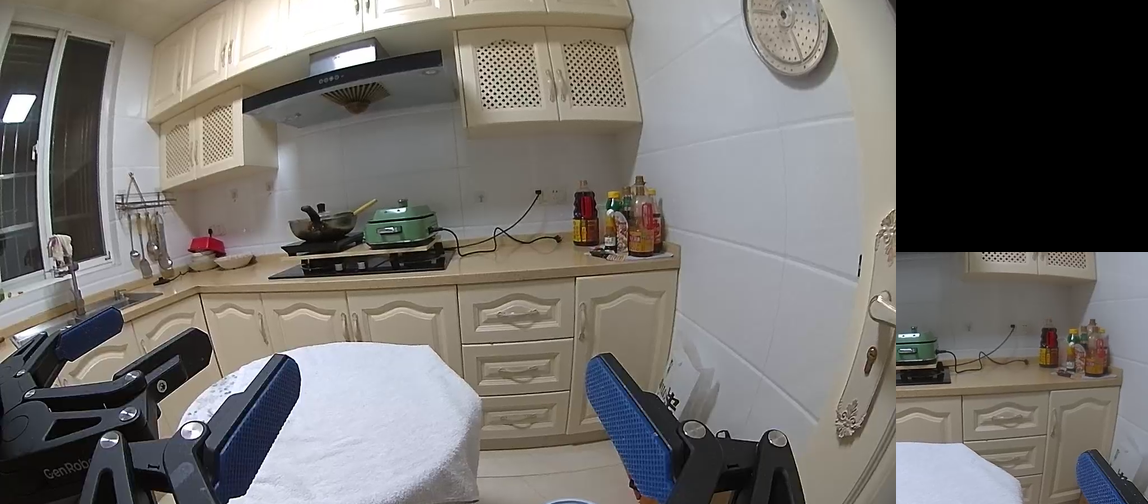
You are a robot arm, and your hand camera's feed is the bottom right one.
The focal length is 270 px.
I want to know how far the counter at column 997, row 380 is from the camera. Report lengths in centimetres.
141.7 centimetres.

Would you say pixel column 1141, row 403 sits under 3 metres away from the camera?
Yes.

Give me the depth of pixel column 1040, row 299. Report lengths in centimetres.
189.9 centimetres.

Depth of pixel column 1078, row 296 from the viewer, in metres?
1.880 metres.

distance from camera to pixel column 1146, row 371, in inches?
50.3 inches.

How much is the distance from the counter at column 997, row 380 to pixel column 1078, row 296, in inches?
36.2 inches.

